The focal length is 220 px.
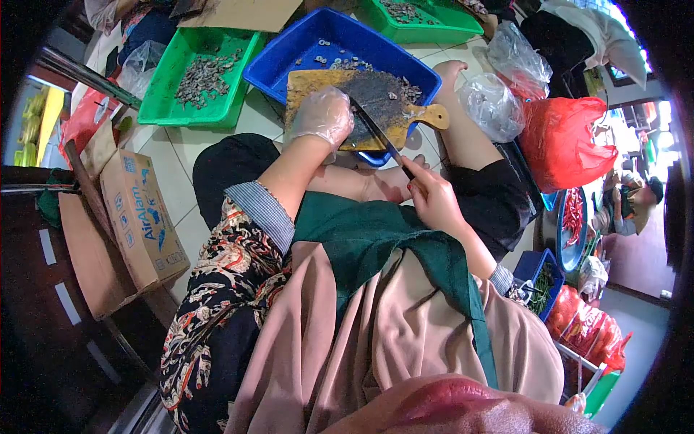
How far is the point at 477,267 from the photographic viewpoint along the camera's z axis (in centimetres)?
30.0

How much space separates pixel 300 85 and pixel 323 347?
443mm

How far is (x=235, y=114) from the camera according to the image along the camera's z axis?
1.609 ft

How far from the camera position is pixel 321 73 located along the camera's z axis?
392mm

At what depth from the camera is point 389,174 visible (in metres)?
0.514

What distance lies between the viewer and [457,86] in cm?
57.3

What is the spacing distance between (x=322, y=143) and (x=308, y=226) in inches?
5.87

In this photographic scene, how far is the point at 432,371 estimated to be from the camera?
0.446ft

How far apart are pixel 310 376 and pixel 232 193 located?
27.2 centimetres

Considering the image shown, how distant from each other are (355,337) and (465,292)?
11.7cm

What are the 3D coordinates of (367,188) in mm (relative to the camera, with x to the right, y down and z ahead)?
(55, -60, 485)

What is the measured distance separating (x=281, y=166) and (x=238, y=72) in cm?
30.2

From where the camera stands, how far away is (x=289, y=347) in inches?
5.06

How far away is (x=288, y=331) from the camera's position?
13.8 cm

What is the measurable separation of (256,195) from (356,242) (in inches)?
6.11

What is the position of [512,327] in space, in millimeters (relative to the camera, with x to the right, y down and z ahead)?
(169, 111, 152)

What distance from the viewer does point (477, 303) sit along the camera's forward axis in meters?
0.196

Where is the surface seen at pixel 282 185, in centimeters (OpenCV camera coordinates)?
(-8.5, -4.2, 30.9)
